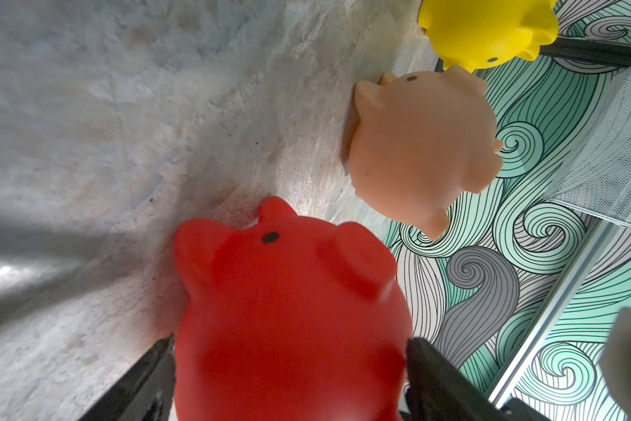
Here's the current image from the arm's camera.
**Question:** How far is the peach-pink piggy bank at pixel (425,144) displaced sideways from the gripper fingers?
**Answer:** Right 9.7 centimeters.

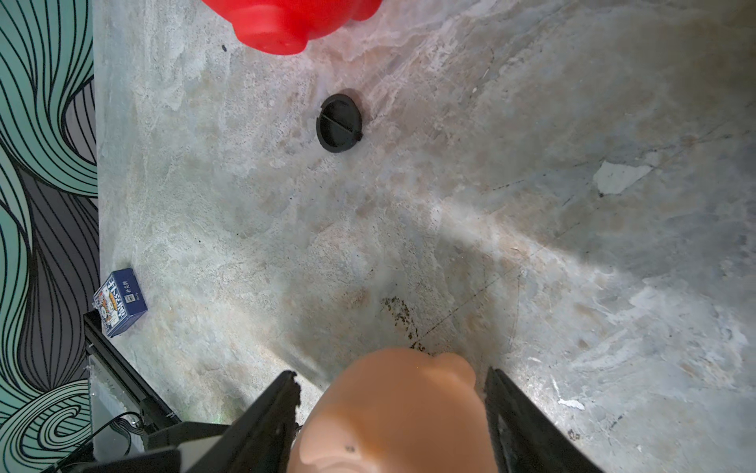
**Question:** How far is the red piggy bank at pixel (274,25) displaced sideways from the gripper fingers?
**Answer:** Left 5.4 centimeters.

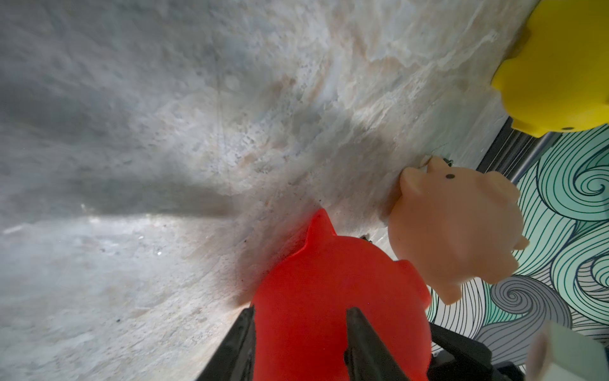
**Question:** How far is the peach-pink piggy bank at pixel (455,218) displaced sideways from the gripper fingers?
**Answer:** Right 13.3 centimeters.

